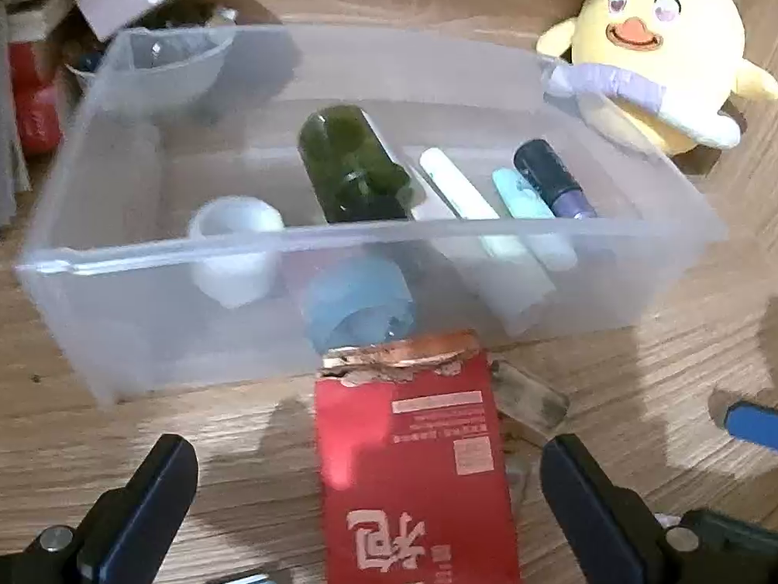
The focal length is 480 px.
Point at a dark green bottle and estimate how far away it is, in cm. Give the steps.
Position in the image: (355, 171)
Edge pixels: (311, 185), (389, 155)
Span in pixels = √((389 − 311)² + (185 − 155)²) = 84 px
Actual span ≈ 3.6 cm
Depth = focal length × actual span / span in pixels = 480 × 3.6 / 84 = 20.6 cm
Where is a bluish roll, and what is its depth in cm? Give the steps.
Position in the image: (359, 295)
Edge pixels: (301, 312), (409, 290)
Span in pixels = √((409 − 301)² + (312 − 290)²) = 110 px
Actual span ≈ 3.4 cm
Depth = focal length × actual span / span in pixels = 480 × 3.4 / 110 = 14.8 cm
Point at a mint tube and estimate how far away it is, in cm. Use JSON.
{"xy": [521, 195], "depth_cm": 24.7}
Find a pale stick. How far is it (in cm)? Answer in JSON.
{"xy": [459, 187], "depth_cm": 23.8}
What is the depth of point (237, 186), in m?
0.238
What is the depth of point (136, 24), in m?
0.212
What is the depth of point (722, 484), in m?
0.170
